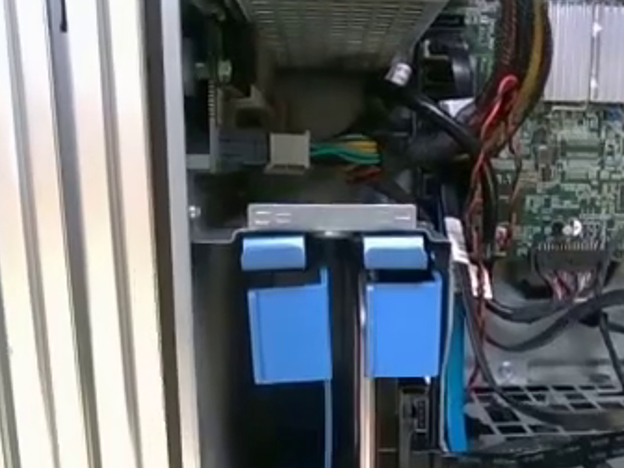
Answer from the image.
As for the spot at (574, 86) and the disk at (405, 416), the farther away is the spot at (574, 86).
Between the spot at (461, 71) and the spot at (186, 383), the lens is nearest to the spot at (186, 383).
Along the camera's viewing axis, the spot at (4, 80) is 34.5 cm out.
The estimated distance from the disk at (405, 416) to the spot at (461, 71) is 15.2 cm.
